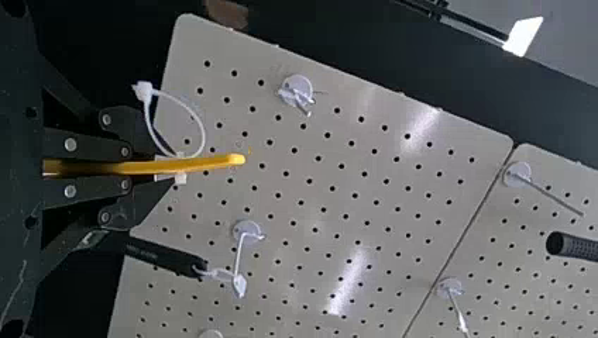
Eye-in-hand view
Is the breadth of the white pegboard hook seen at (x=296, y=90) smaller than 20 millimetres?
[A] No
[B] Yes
[A] No
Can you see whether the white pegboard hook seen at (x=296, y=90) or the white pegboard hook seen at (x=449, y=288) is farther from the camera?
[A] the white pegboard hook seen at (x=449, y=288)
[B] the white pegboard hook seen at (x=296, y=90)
[A] the white pegboard hook seen at (x=449, y=288)
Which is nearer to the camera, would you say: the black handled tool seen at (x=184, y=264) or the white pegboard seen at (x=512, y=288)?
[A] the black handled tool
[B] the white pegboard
[A] the black handled tool
